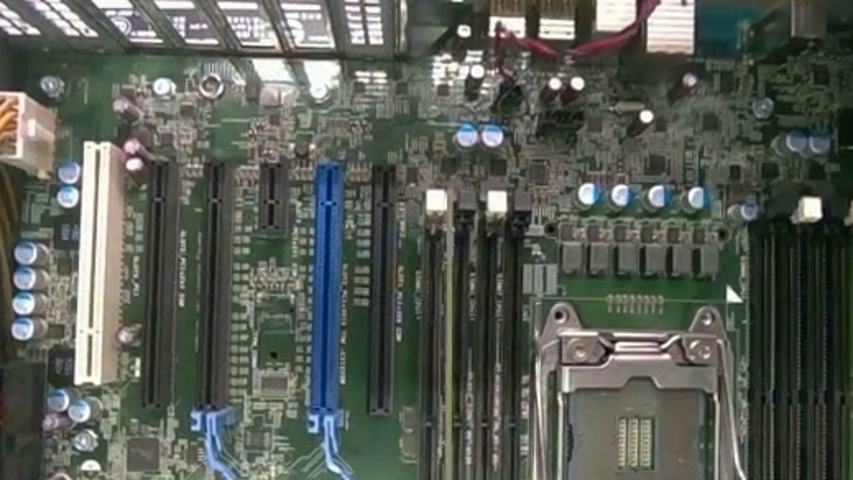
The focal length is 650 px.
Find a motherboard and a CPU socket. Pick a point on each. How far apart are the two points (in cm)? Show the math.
Motherboard: pixel (331, 301), depth ~ 24.0 cm
CPU socket: pixel (635, 441), depth ~ 24.2 cm
Offset in the image plane ~ 12.5 cm
Depth offset = 24.2 - 24.0 = 0.2 cm
Straight-line distance = sqrt(offset in the image plane**2 + depth offset**2) = sqrt(12.5**2 + 0.2**2) = 12.5 cm
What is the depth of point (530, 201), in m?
0.229
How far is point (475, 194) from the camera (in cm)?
24.5
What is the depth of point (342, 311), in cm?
24.4
